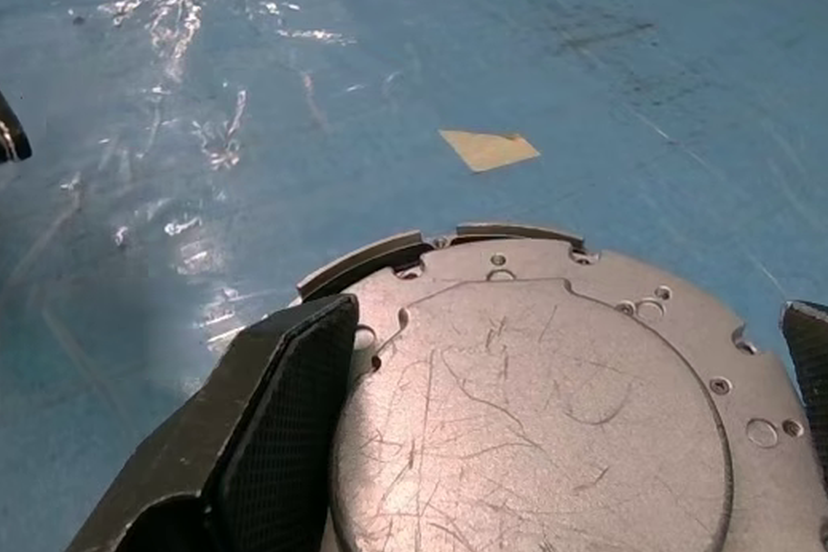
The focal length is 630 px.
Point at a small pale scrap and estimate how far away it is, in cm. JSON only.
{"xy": [485, 152], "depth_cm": 21.3}
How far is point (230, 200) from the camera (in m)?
0.195
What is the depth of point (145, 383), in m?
0.148
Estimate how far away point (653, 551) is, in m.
0.073
